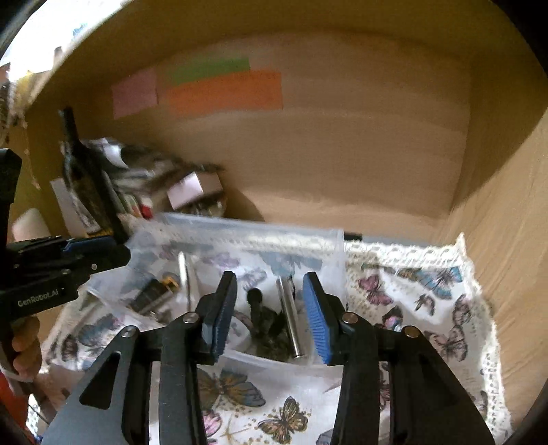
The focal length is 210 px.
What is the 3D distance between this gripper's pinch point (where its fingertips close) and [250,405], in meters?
0.128

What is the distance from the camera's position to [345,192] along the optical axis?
0.333 metres

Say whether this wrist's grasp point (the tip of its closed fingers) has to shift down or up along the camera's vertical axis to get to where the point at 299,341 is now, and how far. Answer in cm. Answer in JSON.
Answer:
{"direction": "down", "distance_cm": 8.0}

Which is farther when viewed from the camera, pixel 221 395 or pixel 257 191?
pixel 257 191

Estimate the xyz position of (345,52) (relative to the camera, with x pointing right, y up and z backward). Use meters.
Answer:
(0.107, 0.245, -0.207)

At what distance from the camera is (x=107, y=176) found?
26.9cm

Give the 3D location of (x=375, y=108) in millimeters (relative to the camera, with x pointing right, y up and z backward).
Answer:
(155, 173, -244)

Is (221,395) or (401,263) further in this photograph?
(401,263)

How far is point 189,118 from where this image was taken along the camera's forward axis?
1.060 ft

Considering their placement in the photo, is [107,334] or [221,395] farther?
[107,334]

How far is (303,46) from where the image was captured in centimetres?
21.7

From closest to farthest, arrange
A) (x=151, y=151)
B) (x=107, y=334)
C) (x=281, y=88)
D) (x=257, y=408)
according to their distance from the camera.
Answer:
(x=257, y=408)
(x=107, y=334)
(x=281, y=88)
(x=151, y=151)

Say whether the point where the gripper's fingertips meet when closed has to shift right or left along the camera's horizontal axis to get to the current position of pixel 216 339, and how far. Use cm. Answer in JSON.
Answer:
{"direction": "left", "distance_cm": 2.1}

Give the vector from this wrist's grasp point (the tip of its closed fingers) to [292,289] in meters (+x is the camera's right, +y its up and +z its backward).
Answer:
(0.027, -0.038, -0.118)

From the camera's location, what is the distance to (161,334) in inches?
2.68

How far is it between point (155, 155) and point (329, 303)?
0.405 meters

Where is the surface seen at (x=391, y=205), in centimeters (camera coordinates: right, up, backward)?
(21.2, 3.8, -32.0)

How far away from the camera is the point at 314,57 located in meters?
0.224

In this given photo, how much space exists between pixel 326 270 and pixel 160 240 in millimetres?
272

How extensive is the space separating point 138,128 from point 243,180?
0.868 feet

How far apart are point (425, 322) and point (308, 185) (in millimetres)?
274

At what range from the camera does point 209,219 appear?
26.7cm

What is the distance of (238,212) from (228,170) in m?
0.085

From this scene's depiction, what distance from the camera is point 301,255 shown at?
30.5 centimetres

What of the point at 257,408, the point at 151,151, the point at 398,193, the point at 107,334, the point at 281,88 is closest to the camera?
the point at 257,408

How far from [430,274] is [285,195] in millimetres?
274

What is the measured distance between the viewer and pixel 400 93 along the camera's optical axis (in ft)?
0.711
